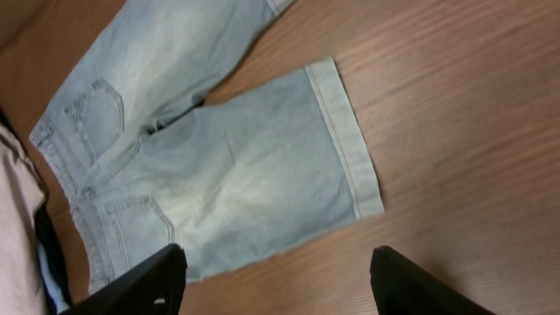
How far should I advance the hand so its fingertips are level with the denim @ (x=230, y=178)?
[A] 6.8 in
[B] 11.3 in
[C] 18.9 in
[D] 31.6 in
[B] 11.3 in
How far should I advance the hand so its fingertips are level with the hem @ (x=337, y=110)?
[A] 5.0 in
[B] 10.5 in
[B] 10.5 in
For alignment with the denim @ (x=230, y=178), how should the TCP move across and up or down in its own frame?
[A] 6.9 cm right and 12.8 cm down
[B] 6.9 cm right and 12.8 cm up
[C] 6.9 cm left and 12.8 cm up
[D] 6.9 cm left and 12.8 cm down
[D] 6.9 cm left and 12.8 cm down
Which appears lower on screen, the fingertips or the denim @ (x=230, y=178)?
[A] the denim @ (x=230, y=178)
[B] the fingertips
[B] the fingertips
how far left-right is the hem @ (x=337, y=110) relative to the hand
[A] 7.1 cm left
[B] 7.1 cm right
[B] 7.1 cm right
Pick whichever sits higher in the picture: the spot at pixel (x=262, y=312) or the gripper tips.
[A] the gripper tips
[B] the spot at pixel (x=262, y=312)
[A] the gripper tips
